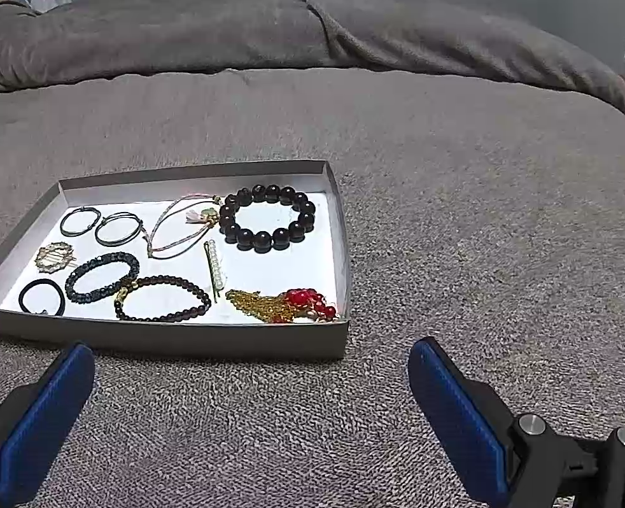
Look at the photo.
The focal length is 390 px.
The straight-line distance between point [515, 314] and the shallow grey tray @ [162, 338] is 24.0 cm.
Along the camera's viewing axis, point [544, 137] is 48.2 cm out.
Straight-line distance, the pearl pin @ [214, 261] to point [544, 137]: 48.9 cm.
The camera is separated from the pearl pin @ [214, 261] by 30.2 cm.
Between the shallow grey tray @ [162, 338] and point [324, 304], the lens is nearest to the shallow grey tray @ [162, 338].
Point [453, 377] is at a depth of 9.4 cm.
